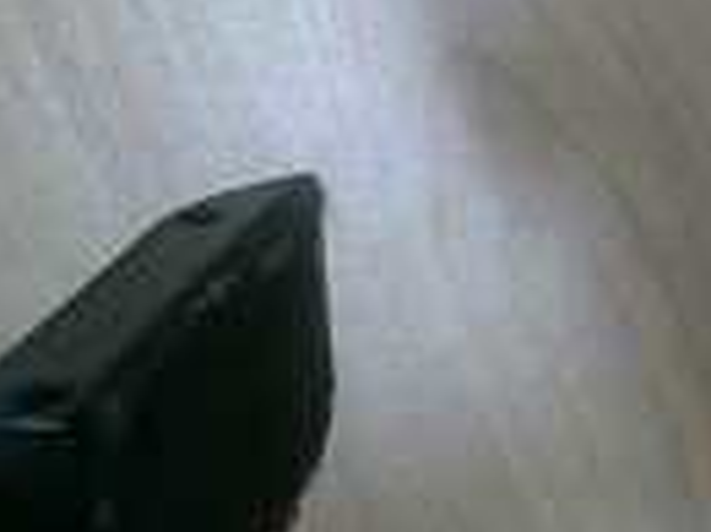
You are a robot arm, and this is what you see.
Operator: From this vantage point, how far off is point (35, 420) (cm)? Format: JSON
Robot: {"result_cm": 7.0}
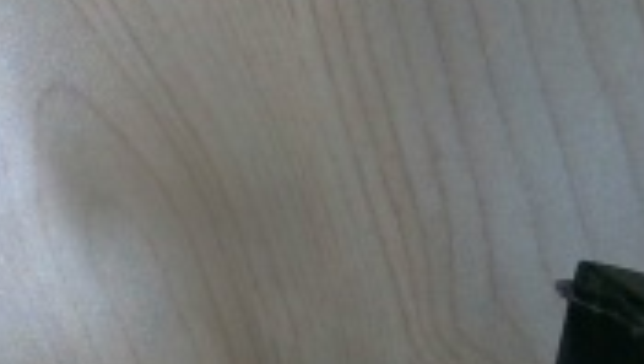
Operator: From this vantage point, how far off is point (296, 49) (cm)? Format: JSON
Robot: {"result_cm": 14.6}
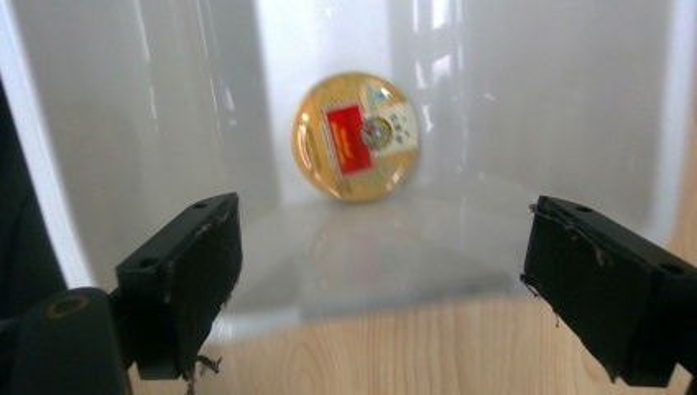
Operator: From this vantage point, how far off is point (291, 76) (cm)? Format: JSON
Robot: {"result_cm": 21.2}
